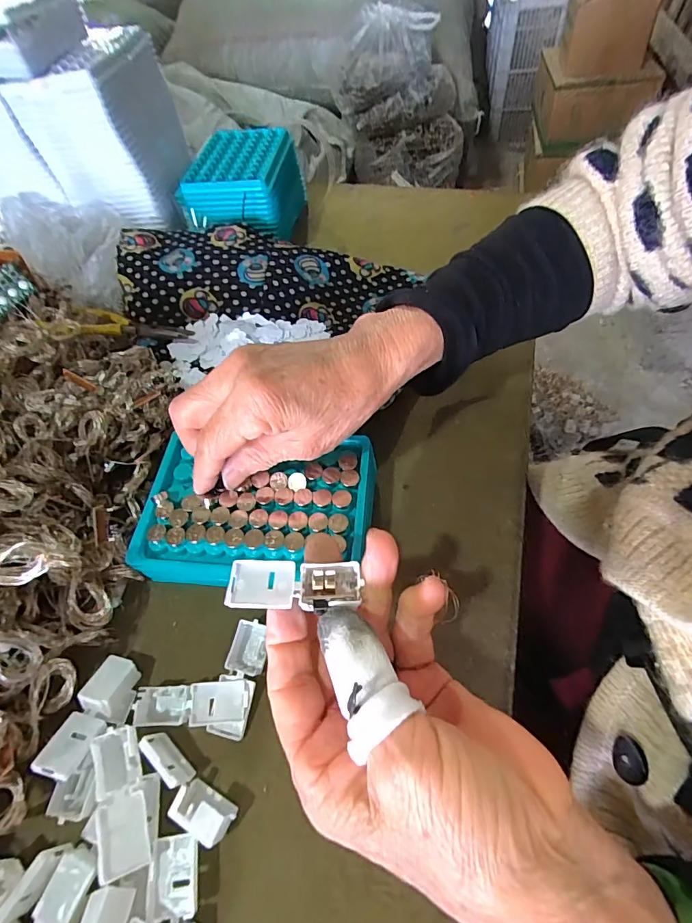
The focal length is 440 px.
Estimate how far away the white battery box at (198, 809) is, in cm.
19.9
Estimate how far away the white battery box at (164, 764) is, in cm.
21.1
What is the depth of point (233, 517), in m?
0.25
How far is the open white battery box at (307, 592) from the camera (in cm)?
18.9
